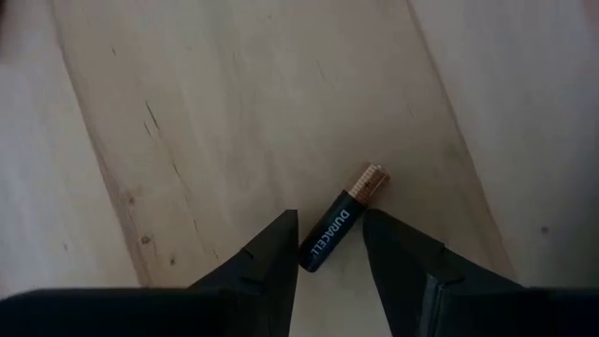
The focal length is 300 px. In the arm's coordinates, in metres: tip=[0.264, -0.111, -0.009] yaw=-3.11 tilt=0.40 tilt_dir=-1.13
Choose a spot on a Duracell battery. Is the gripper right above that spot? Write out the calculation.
Duracell battery: at (346, 210)
Where the gripper would land: (329, 224)
Error right in the picture ≈ 0.006 m
Error up in the picture ≈ 0.006 m
Picture right, in the arm's axes = (cos(yaw), sin(yaw)) = (cos(-3.11), sin(-3.11)) = (-1.000, -0.032)
Picture up, in the arm's axes = (-sin(yaw), cos(yaw)) = (0.032, -1.000)
Move = error right · picture right + error up · picture up = 0.006 · (-1.000, -0.032) + 0.006 · (0.032, -1.000) = (-0.006, -0.006) m
New position = tip + move = (0.264, -0.111) + (-0.006, -0.006) = (0.258, -0.117) m
Length of the move = √((-0.006)² + (-0.006)²) = 0.008 m
Lined up (within 0.02 m)? 0.008 < 0.02, so yes
